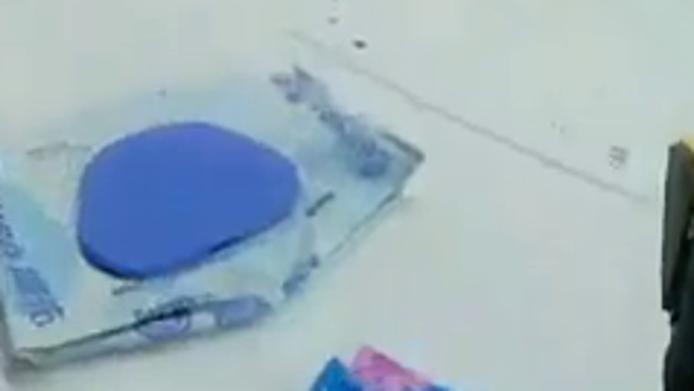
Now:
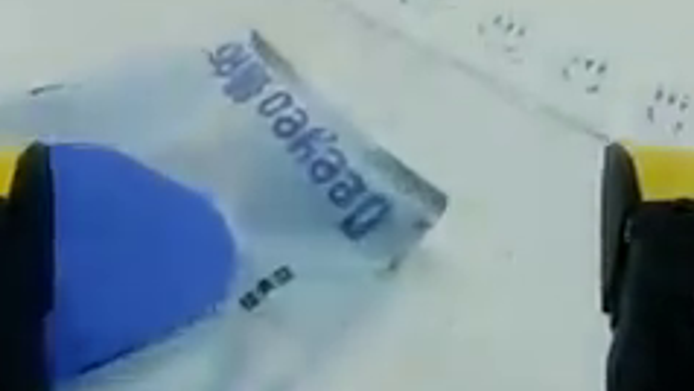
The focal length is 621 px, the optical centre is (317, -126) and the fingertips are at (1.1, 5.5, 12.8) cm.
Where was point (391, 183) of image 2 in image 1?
[393, 147]
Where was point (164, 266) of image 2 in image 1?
[258, 189]
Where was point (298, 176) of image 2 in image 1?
[337, 143]
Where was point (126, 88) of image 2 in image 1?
[218, 92]
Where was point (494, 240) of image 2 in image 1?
[452, 197]
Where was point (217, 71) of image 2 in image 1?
[277, 86]
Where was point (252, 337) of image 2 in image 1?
[312, 231]
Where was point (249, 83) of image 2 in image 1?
[300, 93]
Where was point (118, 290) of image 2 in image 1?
[228, 200]
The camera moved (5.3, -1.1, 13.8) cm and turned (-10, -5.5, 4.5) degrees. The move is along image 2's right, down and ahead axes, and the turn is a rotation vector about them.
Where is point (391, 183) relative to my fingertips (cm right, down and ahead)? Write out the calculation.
Same point in image 1: (393, 147)
Lens distortion: noticeable, but triangulation still works here
With the camera's turn undone = (393, 147) rotated by (10, 5.5, -4.5) degrees = (465, 21)
Disparity in y = 21 - 183 = -162 px
Pixels from centre = 21 - (-126) = 147 px
Depth = (focal length * move down - pixels from centre * move ahead) / disparity = (621 * (-1.1) - 147 * 13.8) / (-162) = (-683.1 - 2028.6) / (-162) = -2711.7 / (-162) = 16.7 cm
Right of the camera ~ 2.2 cm
Down from the camera ~ 9.2 cm
From the fingertips = (right, down, depth) - fingertips = (2.2, 9.2, 16.7) - (1.1, 5.5, 12.8) = (1.1, 3.7, 3.9) cm
Between the fingers? no
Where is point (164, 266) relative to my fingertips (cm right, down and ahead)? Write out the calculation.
Same point in image 1: (258, 189)
Lens distortion: too large to triangulate
Estimated depth ~ 14.6 cm
Right of the camera ~ -4.3 cm
Down from the camera ~ 11.1 cm
From the fingertips = (right, down, depth) - fingertips = (-4.3, 11.1, 14.6) - (1.1, 5.5, 12.8) = (-5.4, 5.6, 1.8) cm
Between the fingers? no
